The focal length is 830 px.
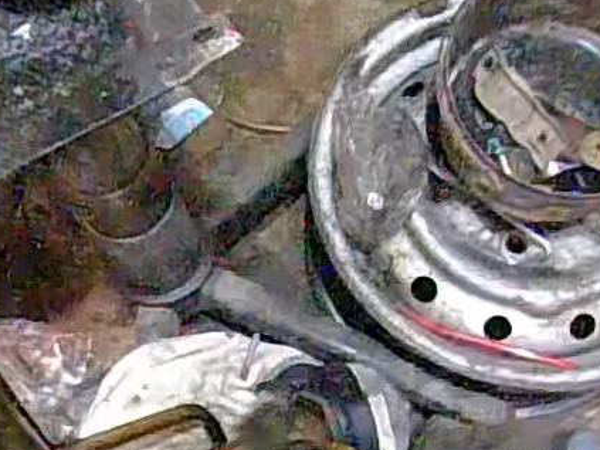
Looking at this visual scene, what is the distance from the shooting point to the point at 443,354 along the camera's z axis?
0.619 meters

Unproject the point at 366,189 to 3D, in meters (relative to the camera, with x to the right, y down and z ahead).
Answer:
(0.053, -0.026, 0.668)

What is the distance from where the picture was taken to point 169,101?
2.778ft

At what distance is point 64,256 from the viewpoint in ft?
2.541

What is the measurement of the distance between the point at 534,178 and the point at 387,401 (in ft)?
0.691

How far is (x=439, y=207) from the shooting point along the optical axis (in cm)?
67.2

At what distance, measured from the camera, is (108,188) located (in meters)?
0.783

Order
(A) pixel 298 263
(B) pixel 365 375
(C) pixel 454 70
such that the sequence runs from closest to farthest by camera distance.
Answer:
(B) pixel 365 375 → (C) pixel 454 70 → (A) pixel 298 263

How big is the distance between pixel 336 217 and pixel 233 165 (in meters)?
0.213

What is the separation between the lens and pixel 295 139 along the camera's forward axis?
849mm

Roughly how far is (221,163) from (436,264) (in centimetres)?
28.3

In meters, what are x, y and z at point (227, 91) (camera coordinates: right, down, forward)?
(-0.073, -0.132, 0.868)

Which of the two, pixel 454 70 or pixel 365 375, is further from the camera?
pixel 454 70

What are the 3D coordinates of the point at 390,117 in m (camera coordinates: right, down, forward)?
(0.073, -0.084, 0.685)

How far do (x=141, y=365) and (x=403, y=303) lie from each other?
0.216m

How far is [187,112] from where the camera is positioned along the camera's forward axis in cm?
85.1

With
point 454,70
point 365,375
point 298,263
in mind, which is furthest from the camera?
point 298,263

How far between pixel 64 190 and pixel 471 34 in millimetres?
385

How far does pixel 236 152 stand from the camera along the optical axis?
848 millimetres

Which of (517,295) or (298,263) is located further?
(298,263)

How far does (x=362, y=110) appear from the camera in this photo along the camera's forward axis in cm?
68.7

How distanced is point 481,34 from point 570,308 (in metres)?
0.233
